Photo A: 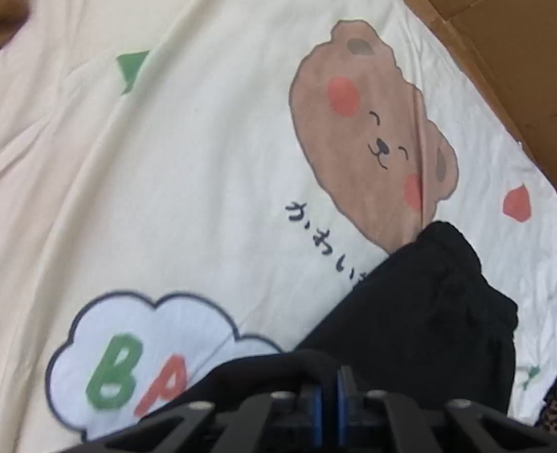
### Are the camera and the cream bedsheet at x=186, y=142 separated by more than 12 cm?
yep

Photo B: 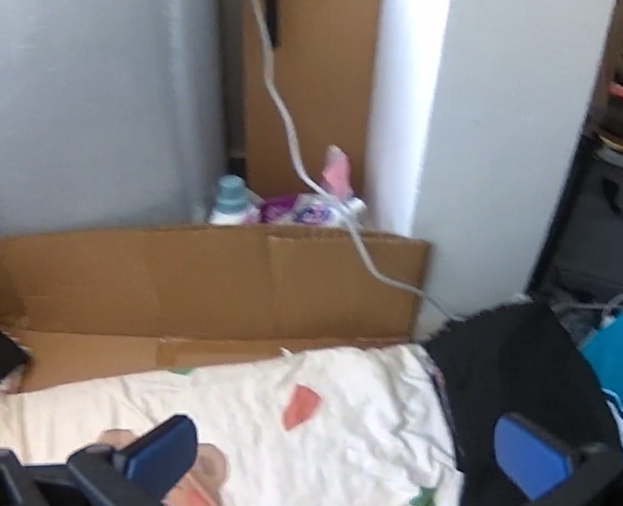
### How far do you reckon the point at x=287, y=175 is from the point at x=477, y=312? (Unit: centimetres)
47.6

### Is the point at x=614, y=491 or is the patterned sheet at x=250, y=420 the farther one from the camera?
patterned sheet at x=250, y=420

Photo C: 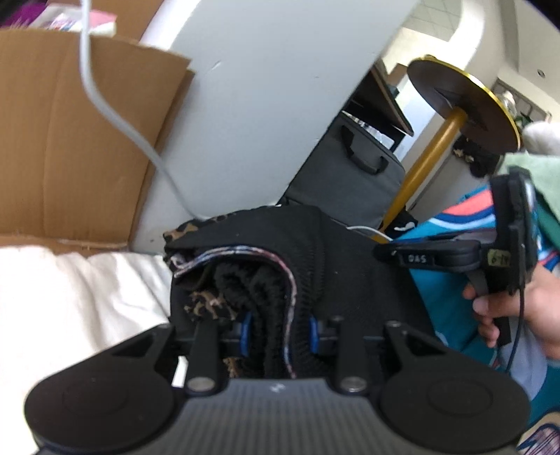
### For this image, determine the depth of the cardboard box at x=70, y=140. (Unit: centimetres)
16.2

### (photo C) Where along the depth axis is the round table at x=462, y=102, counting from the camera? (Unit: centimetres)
66.9

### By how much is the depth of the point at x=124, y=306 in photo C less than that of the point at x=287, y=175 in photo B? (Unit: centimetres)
75.8

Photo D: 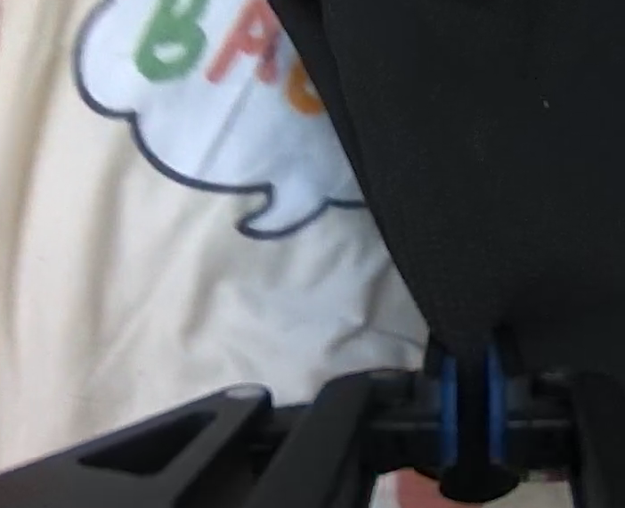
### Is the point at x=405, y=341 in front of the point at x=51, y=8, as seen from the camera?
nope

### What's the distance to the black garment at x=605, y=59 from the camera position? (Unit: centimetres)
30.2

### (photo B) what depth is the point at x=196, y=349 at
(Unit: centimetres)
78.0

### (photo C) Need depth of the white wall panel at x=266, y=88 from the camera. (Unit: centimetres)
24.5

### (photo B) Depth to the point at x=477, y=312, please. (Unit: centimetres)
76.6

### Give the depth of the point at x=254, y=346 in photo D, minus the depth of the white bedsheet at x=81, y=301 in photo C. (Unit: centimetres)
11.9

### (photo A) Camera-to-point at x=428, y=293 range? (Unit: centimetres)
27.4

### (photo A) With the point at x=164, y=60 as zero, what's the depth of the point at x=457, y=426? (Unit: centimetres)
-16.9

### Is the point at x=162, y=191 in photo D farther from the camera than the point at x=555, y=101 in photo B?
nope

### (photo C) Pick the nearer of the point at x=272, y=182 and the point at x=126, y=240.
point at x=126, y=240

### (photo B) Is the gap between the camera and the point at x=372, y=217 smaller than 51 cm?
nope

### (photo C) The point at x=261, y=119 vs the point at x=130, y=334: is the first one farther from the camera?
yep

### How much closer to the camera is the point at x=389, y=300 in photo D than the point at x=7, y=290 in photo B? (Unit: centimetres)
45.7

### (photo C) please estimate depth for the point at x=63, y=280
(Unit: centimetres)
16.1

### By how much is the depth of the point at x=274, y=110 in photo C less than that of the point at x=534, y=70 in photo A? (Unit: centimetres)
14.8

